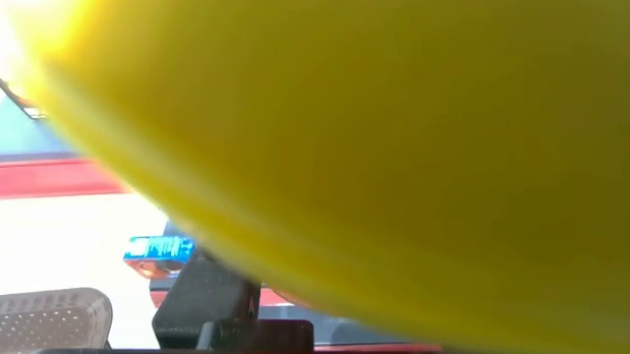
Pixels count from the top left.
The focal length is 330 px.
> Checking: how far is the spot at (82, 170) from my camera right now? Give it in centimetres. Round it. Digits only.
30
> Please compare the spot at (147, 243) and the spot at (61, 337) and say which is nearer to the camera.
spot at (61, 337)
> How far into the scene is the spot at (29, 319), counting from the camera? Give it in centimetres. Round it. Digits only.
28
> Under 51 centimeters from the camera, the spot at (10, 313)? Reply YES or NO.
YES
